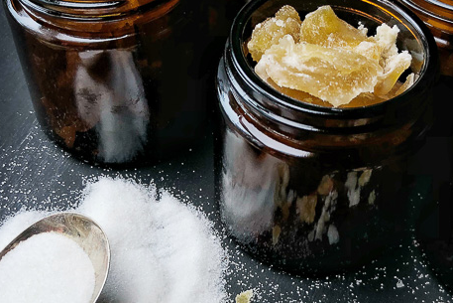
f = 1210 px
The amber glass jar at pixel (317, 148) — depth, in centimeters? 39 centimeters
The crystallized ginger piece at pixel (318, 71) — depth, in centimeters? 38 centimeters
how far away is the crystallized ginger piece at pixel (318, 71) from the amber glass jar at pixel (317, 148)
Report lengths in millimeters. 25 millimeters
